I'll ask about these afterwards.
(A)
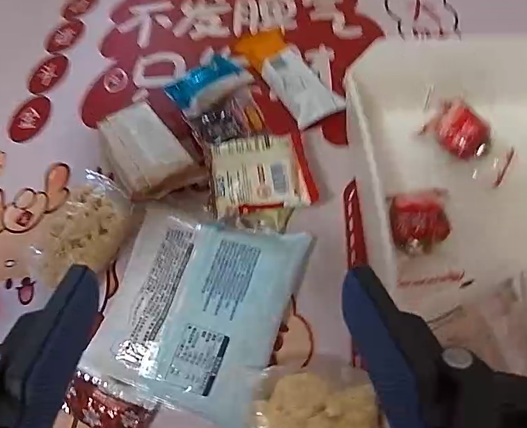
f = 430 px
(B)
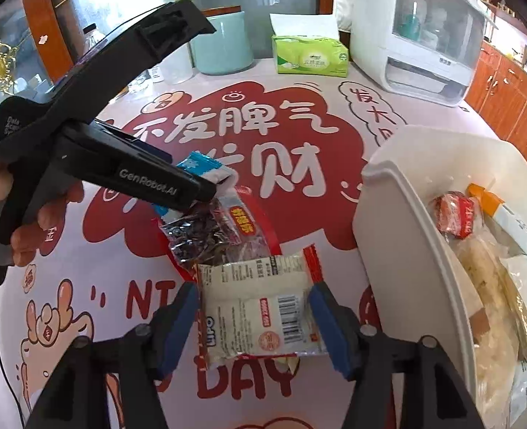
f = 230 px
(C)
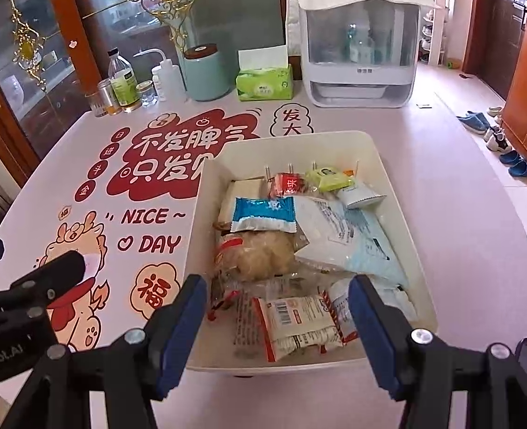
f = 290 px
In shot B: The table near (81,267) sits 6.1 inches from the camera.
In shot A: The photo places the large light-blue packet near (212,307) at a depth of 10.8 inches.
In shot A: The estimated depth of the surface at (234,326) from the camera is 10.6 inches.
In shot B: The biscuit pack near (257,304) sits 4.3 inches from the camera.
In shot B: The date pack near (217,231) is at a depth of 6.0 inches.
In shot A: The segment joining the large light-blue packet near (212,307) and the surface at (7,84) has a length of 14.7 inches.
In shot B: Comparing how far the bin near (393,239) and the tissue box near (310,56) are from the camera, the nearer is the bin.
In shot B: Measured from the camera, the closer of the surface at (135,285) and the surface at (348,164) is the surface at (135,285).
